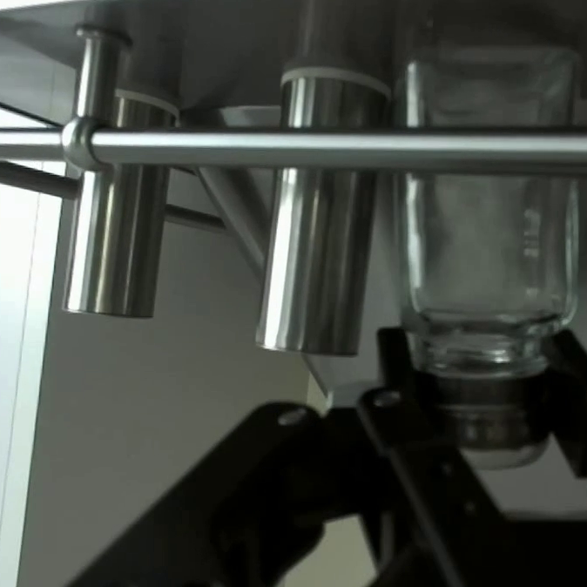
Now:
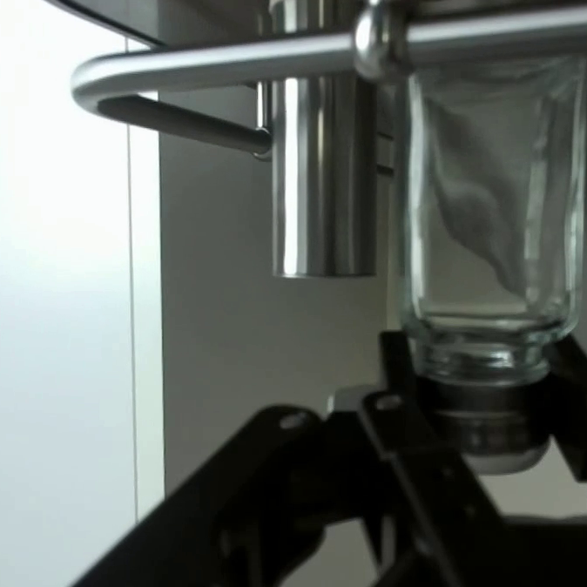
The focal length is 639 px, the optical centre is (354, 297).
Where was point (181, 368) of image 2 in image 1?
[60, 392]
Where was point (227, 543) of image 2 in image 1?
on the gripper
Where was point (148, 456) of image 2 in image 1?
[18, 469]
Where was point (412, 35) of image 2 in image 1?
[97, 139]
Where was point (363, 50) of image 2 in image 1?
[67, 146]
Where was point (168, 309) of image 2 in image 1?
[53, 338]
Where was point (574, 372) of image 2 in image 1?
on the gripper
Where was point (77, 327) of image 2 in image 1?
out of view
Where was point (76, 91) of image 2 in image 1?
out of view
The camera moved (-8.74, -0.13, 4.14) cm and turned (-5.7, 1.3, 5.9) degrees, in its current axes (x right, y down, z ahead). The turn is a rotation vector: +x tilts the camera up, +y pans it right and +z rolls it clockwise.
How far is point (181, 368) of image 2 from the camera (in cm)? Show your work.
Same point in image 1: (60, 392)
Lens distortion: small
Corrected for the turn = (60, 392) rotated by (5.7, -1.3, -5.9) degrees = (54, 359)
Shift in x = 54 - 181 = -127 px
Pixels from centre = 54 - 354 = -300 px
Depth = (focal length * move right - pixels from centre * move ahead) / shift = (639 * (-8.74) - (-300) * 4.14) / (-127) = (-5584.86 - (-1242)) / (-127) = -4342.86 / (-127) = 34.2 cm
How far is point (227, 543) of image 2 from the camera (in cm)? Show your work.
Same point in image 1: it moves with the camera, so can't triangulate
Estimated depth ~ 9.0 cm
